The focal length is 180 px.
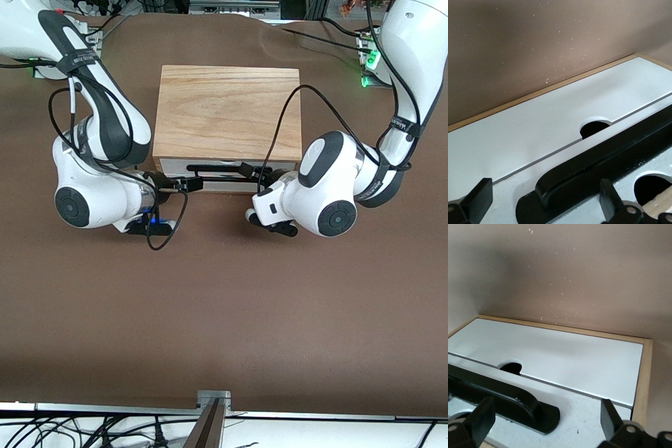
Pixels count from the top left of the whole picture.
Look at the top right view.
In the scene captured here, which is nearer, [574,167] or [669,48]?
[574,167]

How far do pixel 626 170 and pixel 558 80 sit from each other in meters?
0.169

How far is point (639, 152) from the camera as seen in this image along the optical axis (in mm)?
179

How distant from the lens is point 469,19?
0.598 ft

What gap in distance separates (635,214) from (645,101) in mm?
180

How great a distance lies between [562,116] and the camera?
0.244 meters

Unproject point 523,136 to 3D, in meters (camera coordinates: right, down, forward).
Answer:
(-0.047, 0.031, 0.226)

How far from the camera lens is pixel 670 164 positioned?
0.175 meters

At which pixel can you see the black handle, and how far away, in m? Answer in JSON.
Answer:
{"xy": [617, 149], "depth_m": 0.166}

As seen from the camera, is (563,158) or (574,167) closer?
(574,167)

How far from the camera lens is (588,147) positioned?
0.201m

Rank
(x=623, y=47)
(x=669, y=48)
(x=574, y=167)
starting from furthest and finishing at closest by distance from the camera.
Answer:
(x=669, y=48), (x=623, y=47), (x=574, y=167)

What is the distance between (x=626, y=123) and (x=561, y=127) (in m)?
0.081

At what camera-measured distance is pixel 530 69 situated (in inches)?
9.85

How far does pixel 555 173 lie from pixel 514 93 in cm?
14.6

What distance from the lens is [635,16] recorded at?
288mm

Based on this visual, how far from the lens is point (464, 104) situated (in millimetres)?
230

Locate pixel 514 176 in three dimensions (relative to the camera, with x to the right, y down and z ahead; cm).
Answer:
(-4.8, 6.8, 18.9)
